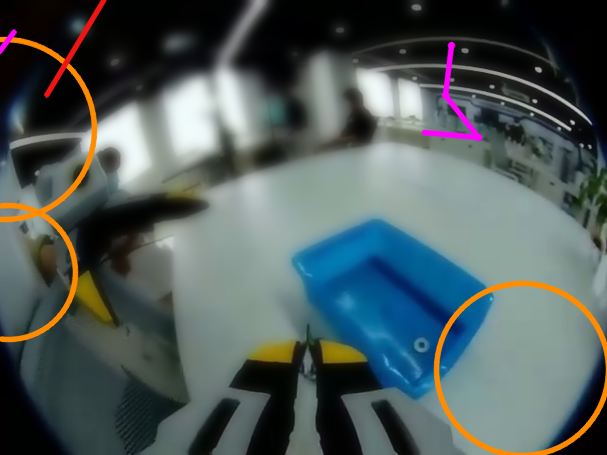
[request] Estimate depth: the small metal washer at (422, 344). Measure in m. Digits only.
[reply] 0.15
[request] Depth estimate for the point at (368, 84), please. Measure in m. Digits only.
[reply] 3.50
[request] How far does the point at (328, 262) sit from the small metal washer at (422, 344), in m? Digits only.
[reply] 0.13
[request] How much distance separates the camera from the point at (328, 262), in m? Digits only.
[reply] 0.22
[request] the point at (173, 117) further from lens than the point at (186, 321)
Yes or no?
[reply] yes
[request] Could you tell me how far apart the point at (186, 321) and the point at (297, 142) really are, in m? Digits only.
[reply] 2.18
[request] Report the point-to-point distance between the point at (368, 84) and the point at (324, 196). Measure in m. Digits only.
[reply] 4.98
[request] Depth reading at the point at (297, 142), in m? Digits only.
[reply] 2.03
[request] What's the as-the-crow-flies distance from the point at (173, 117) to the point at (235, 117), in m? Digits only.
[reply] 1.26
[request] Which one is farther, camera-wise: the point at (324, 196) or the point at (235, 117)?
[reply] point at (235, 117)
